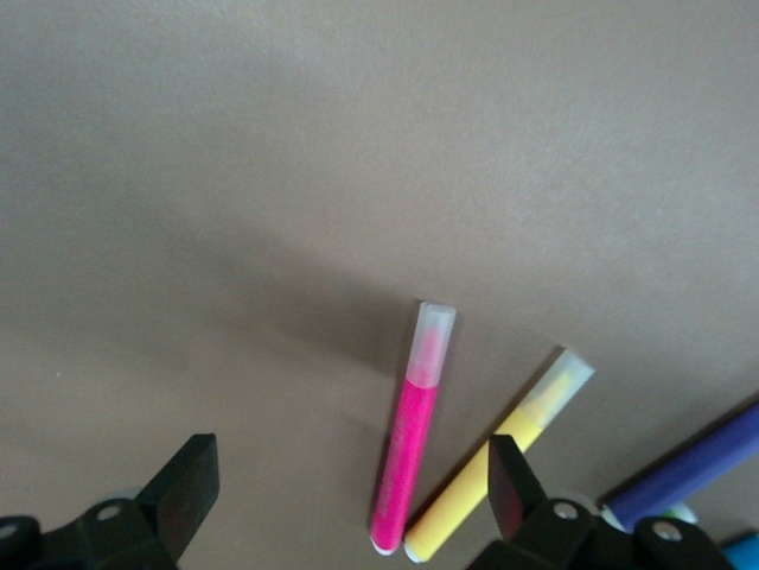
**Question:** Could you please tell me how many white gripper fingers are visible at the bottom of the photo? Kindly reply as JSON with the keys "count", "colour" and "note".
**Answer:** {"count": 2, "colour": "black", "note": "The two visible gripper fingers are black, not white."}

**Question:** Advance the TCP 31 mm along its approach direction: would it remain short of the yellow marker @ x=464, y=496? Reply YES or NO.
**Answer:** YES

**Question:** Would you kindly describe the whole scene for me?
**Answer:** Several colourful markers lie on a plain greyish-beige surface, including a pink one and a yellow one near the middle and a purplish-blue one at the right edge. Two black gripper fingers reach in from the bottom of the view, and soft shadows fall across the surface.

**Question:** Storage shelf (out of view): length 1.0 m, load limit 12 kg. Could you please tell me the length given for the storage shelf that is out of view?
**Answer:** 1.0 m

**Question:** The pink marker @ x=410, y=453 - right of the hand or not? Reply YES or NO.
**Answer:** YES

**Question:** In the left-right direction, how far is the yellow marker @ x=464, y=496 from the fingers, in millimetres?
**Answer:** 49 mm right

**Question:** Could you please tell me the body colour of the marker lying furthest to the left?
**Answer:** Bright pink

